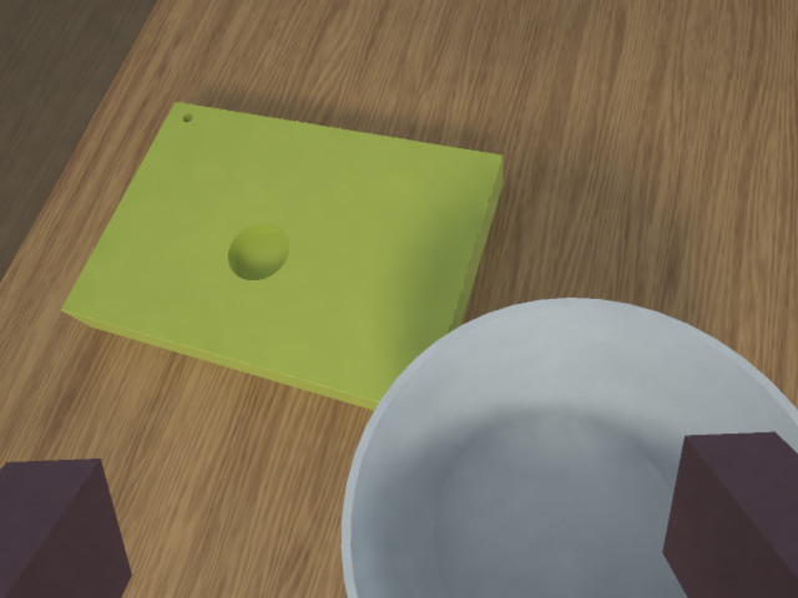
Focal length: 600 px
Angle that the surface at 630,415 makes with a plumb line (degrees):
12°
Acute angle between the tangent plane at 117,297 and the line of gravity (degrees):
90°
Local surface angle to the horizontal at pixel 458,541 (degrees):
0°
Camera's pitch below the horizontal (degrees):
65°
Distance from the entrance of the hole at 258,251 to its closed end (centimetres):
1.2 cm
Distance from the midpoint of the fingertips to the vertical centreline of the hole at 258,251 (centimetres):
18.3 cm
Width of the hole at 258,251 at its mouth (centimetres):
3.5 cm
